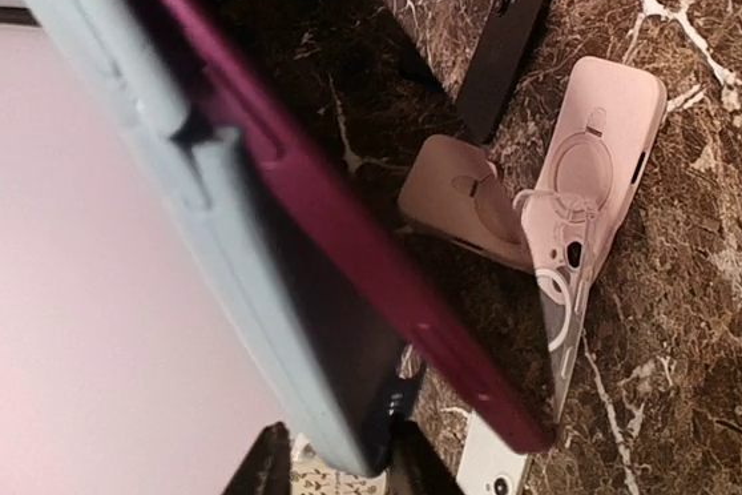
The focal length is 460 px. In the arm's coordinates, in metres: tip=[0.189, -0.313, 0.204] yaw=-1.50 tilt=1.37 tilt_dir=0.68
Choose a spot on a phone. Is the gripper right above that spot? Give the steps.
Phone: at (513, 25)
Where the gripper would land: (728, 374)
Gap right in the picture ≈ -0.064 m
Gap up in the picture ≈ 0.292 m
Picture right, in the arm's axes = (cos(yaw), sin(yaw)) = (cos(-1.50), sin(-1.50)) = (0.071, -0.997)
Picture up, in the arm's axes = (-sin(yaw), cos(yaw)) = (0.997, 0.071)
Move = gap right * picture right + gap up * picture up = -0.064 * (0.071, -0.997) + 0.292 * (0.997, 0.071) = (0.287, 0.085) m
New position = tip + move = (0.189, -0.313) + (0.287, 0.085) = (0.476, -0.228) m
Distance to move = sqrt(0.287^2 + 0.085^2) = 0.299 m
Lined up (within 0.02 m)? 0.299 >= 0.02, so no
